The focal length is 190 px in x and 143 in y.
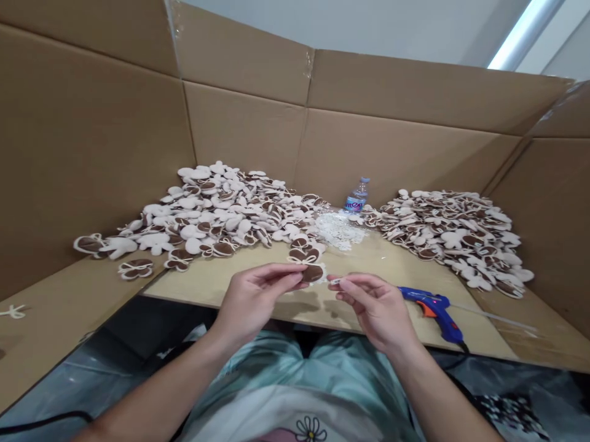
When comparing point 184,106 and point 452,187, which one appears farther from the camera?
point 452,187

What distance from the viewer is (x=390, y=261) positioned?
50.2cm

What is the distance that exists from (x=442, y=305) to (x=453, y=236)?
264 mm

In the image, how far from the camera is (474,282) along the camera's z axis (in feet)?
1.42

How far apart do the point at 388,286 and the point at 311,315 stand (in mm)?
159

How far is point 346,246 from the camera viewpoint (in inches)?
21.30

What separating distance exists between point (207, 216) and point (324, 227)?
1.118ft

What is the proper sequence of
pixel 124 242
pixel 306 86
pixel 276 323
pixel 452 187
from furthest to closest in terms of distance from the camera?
1. pixel 452 187
2. pixel 306 86
3. pixel 276 323
4. pixel 124 242

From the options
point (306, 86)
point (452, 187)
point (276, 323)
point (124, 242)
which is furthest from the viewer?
point (452, 187)

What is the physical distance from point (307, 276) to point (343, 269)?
0.24 meters

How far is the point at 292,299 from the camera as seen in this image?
14.27 inches

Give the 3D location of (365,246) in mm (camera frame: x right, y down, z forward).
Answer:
(210, 99, 551)

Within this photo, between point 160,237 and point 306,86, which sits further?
point 306,86

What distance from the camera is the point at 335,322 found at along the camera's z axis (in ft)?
1.08

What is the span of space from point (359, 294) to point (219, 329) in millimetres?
163

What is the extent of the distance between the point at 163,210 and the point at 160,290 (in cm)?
25.8

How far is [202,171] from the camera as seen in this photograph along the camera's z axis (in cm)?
64.3

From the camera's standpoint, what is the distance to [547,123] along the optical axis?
1.555 feet

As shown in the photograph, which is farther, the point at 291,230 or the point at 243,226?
the point at 291,230

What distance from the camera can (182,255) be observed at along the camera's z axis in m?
0.42

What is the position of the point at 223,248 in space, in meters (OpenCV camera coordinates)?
(-0.156, 0.080, 0.447)

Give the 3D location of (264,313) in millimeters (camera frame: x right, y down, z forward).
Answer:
(-31, 132, 213)

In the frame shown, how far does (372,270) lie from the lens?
46.4 centimetres
